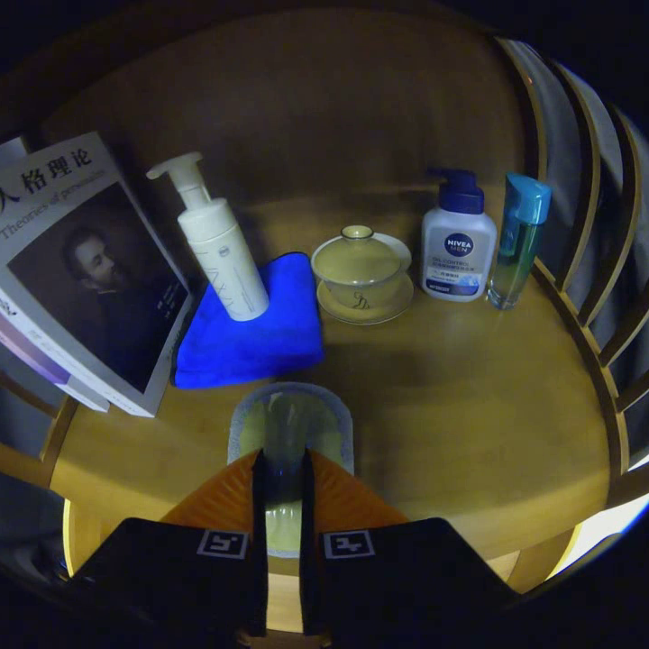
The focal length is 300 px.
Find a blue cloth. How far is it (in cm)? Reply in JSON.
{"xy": [233, 352], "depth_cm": 25.2}
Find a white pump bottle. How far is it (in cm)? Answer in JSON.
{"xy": [216, 242], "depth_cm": 22.0}
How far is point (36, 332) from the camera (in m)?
0.145
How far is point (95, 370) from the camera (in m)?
0.189
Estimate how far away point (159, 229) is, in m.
0.281
